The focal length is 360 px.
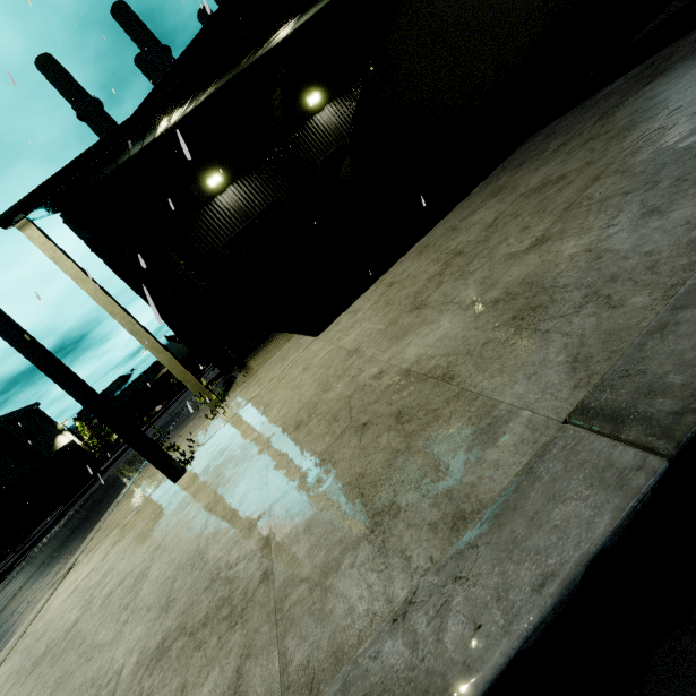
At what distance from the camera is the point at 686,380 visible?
99 centimetres

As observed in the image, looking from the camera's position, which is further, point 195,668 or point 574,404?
point 195,668

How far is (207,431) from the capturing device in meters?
6.40

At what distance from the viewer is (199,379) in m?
8.21

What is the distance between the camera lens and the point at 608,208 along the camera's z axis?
85.6 inches

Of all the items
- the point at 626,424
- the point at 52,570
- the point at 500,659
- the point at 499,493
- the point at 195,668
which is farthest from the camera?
the point at 52,570

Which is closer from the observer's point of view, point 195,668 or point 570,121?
point 195,668

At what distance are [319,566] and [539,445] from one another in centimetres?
100

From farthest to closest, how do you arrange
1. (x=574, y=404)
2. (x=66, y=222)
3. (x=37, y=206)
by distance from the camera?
(x=66, y=222) → (x=37, y=206) → (x=574, y=404)

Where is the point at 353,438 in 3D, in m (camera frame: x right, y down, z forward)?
(0.03, 0.55, 2.20)

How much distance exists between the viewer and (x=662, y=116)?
2.74 m

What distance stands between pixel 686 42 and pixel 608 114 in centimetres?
124

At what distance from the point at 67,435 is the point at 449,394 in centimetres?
8373

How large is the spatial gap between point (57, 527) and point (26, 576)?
950 centimetres

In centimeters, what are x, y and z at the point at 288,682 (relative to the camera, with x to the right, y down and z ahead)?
(-19, 108, 118)

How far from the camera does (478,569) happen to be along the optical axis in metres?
0.99

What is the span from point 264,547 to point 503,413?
142cm

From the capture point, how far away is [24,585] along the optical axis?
9991 mm

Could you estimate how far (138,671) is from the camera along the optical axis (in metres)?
1.87

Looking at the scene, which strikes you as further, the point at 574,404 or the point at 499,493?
the point at 574,404

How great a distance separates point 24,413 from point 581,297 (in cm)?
8328

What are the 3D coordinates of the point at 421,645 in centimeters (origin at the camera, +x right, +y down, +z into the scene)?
(19, 77, 95)

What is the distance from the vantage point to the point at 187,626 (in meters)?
1.88
